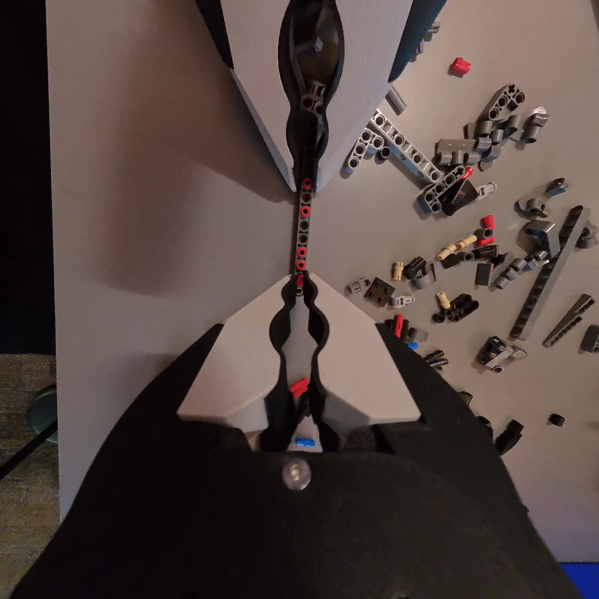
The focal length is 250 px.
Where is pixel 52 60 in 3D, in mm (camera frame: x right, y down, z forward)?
(-125, -121, 127)

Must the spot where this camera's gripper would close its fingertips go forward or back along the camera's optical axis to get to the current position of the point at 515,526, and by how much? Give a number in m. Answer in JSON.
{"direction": "back", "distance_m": 0.106}

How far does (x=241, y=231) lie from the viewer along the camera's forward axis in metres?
0.16

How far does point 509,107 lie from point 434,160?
0.05m

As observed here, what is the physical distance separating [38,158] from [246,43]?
0.744 ft

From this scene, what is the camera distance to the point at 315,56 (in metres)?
0.14

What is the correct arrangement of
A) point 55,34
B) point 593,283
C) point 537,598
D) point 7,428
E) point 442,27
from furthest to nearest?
point 7,428, point 593,283, point 442,27, point 55,34, point 537,598

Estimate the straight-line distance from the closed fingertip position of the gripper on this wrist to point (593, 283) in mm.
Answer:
237

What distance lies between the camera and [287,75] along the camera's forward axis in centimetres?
10.4

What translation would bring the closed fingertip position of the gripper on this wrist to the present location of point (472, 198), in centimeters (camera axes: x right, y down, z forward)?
(10.9, -4.9, 0.7)

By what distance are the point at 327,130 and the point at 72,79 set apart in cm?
13.5

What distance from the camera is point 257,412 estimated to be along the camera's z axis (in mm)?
68

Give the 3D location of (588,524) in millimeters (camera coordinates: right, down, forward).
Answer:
(308, 240, 267)

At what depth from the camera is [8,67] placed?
148 mm

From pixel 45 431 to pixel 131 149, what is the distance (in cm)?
114.4

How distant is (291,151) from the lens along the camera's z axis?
124mm

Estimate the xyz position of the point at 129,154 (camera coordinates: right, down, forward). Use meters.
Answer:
(-0.095, -0.081, 0.140)

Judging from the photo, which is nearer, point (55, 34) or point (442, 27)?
point (55, 34)

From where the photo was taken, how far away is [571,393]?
0.730 feet

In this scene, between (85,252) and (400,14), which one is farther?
(85,252)

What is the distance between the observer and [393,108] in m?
0.15

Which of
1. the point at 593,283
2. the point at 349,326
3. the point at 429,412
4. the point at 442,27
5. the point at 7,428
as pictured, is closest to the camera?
the point at 429,412

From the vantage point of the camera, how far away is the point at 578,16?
15.3 cm

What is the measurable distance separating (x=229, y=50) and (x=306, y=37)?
0.238 ft

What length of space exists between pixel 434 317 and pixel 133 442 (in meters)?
0.19

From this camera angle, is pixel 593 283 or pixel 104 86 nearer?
pixel 104 86

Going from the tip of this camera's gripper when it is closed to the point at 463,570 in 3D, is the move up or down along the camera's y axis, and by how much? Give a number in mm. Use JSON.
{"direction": "down", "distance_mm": 57}
